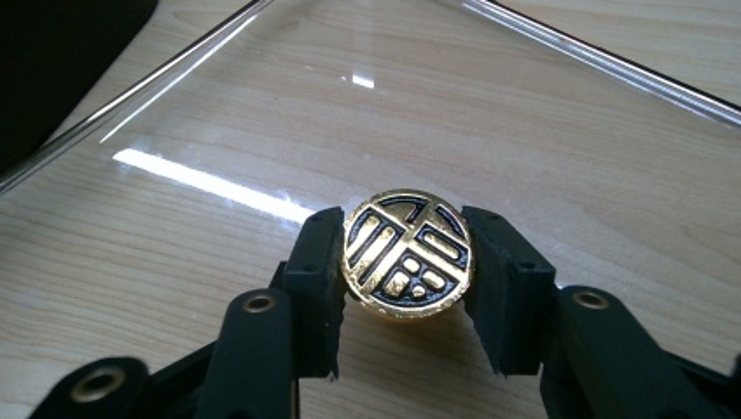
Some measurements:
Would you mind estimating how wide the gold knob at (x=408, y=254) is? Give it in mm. roughly 29 millimeters
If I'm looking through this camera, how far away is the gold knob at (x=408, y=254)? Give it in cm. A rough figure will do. I'd estimate 9 centimeters.
